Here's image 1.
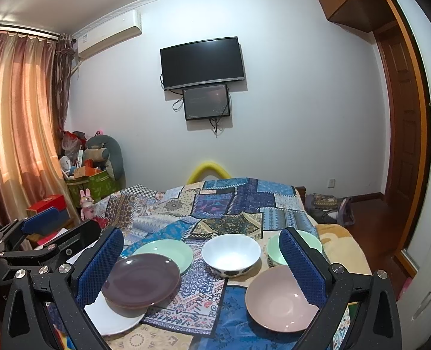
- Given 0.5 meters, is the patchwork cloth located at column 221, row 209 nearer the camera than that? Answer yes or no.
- No
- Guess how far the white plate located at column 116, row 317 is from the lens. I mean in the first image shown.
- Approx. 0.248 meters
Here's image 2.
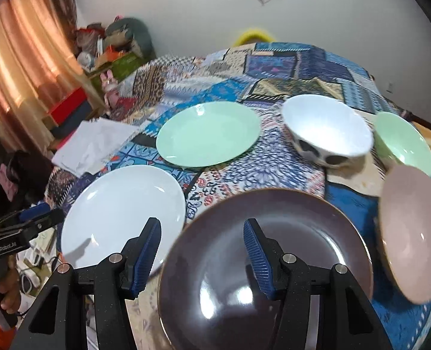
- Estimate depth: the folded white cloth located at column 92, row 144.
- Approx. 0.589 meters
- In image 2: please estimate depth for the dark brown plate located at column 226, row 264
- Approx. 0.154 meters
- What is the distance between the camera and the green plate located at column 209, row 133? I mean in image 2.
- Approx. 0.308 meters
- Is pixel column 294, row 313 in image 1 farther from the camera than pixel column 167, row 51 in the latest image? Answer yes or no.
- No
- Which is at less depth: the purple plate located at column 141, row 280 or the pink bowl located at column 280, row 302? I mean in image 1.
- The pink bowl
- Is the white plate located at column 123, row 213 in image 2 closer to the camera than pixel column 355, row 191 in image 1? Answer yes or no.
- Yes
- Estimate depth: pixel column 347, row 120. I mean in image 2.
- Approx. 0.225 meters
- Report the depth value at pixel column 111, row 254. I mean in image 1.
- Approx. 0.085 meters
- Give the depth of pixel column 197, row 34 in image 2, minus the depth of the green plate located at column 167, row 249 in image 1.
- 0.670 meters
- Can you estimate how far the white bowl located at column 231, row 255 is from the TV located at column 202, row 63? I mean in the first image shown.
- Approx. 1.481 meters
